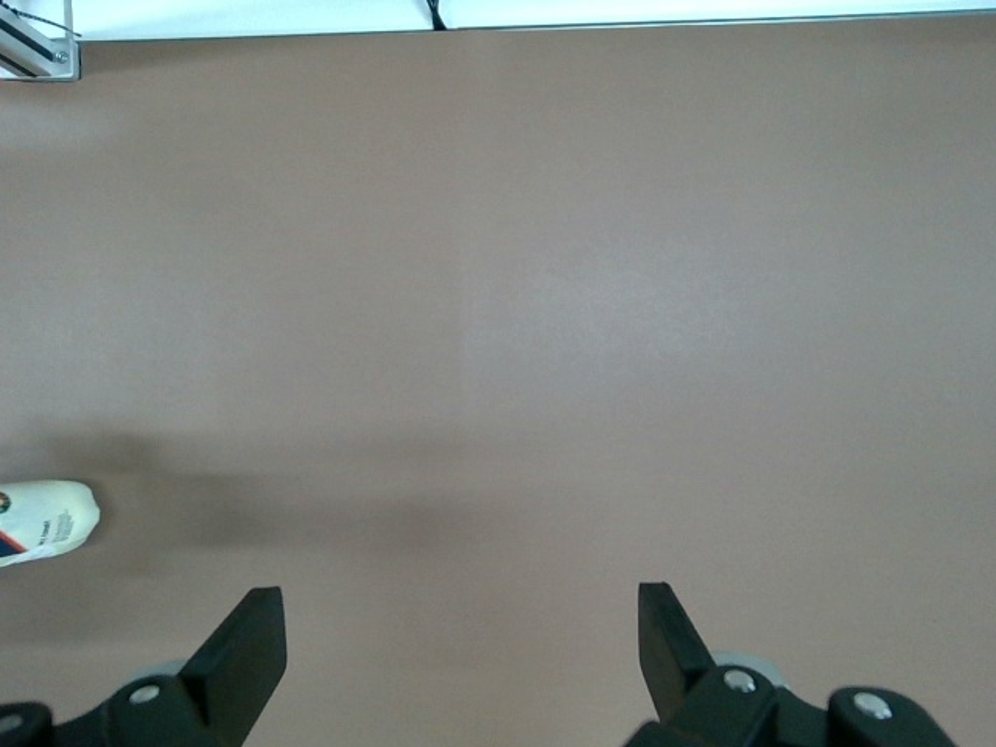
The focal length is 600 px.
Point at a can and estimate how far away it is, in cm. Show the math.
Pixel: (47, 522)
Edges: (46, 482), (51, 556)
Size in the image = sqrt((51 - 46)**2 + (556 - 482)**2) = 74 px
Physical size ~ 7.1 cm
Depth = focal length * physical size / size in the image = 600 * 7.1 / 74 = 57.6 cm
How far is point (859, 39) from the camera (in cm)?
60.9
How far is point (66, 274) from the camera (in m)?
0.642
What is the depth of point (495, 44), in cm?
62.1
